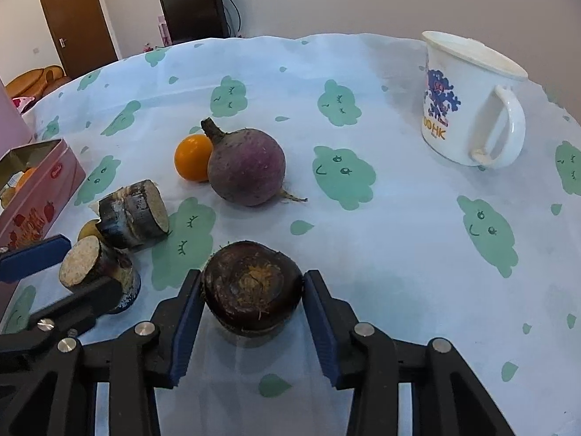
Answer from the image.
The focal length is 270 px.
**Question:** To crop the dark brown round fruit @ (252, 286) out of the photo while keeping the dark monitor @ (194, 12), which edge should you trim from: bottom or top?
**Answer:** bottom

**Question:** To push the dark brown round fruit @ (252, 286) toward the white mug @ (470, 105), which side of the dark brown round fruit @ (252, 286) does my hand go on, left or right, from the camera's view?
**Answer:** left

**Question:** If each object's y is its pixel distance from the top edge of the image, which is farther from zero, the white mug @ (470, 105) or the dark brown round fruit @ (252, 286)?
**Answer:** the dark brown round fruit

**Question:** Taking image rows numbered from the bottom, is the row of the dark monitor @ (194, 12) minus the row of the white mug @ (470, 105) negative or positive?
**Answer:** positive

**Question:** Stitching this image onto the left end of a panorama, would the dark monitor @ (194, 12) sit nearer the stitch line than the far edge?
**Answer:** no

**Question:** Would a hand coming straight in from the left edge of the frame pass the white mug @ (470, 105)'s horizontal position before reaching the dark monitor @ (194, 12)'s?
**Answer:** no

